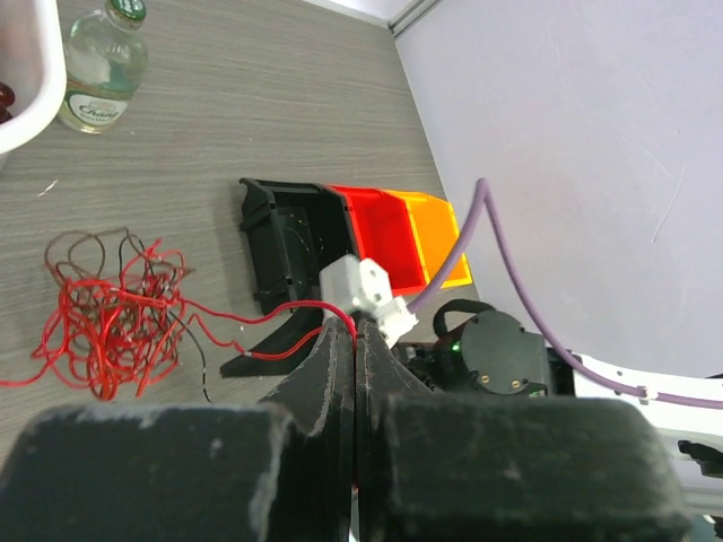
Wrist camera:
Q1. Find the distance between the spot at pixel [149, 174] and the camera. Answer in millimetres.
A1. About 496 mm

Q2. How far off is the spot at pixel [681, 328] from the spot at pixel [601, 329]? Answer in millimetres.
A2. About 119 mm

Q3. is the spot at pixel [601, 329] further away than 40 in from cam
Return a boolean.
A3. False

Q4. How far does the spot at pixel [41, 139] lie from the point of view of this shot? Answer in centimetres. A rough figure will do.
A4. About 43 cm

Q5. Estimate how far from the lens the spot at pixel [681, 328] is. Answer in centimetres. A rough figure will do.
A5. About 70 cm

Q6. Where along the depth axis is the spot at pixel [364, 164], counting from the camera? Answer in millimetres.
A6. About 751 mm

